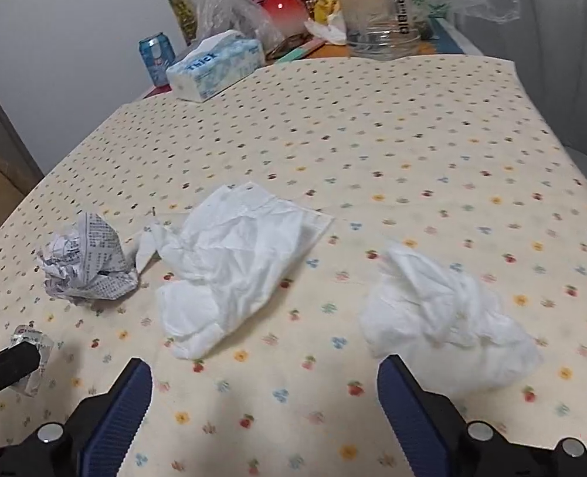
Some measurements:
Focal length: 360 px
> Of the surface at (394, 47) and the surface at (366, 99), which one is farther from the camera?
the surface at (394, 47)
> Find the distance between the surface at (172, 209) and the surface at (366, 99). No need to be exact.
approx. 25 cm
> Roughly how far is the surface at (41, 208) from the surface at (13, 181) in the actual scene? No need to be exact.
approx. 25 cm
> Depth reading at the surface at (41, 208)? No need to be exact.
approx. 41 cm
